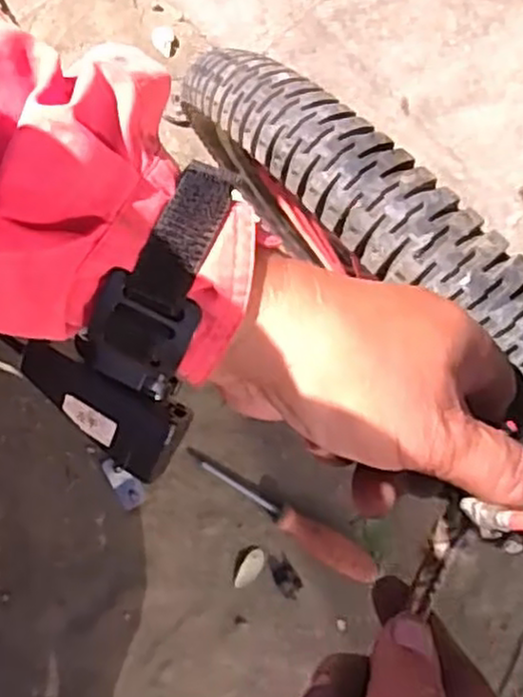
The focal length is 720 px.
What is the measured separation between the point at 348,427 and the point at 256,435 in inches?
21.28

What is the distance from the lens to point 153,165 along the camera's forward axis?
0.810ft

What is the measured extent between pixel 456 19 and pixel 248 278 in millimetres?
803

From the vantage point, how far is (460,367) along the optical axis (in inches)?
11.10

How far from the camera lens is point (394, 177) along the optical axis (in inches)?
13.67

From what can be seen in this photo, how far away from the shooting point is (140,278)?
0.248 meters

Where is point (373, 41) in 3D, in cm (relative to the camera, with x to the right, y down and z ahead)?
(13.9, -38.0, 86.2)

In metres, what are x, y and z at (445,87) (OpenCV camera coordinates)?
(0.223, -0.323, 0.883)

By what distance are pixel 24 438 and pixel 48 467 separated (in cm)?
3.7

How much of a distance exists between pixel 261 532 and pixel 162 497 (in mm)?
101

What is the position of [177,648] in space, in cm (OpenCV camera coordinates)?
(-8.8, 27.0, 75.4)

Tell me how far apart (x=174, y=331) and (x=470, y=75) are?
2.553 ft

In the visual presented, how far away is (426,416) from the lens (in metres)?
0.269

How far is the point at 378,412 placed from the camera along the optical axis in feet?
0.865

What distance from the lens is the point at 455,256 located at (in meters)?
0.338

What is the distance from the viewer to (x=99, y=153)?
0.224 metres

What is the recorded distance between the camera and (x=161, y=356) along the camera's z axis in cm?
26.1
